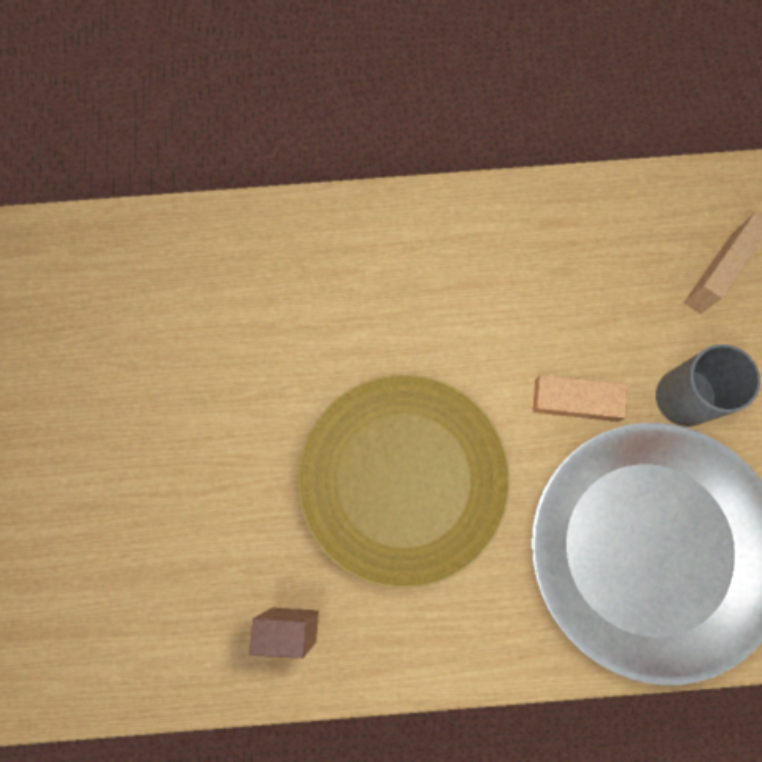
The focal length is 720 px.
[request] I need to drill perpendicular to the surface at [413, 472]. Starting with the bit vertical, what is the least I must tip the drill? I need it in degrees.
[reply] 0
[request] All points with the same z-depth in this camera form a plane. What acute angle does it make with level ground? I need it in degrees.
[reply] 12
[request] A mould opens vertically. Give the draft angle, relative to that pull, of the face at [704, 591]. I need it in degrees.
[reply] 90
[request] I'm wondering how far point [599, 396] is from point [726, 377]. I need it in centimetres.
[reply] 13.0
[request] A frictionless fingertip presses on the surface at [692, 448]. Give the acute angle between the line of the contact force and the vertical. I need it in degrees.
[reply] 36
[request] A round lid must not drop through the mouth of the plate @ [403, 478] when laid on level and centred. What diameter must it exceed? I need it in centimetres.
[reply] 21.4
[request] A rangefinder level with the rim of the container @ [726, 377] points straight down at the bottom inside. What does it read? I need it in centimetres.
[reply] 9.6
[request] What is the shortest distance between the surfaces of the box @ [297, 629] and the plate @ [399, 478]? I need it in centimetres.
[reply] 4.9
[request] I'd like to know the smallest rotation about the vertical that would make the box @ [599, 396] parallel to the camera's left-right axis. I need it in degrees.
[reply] 7
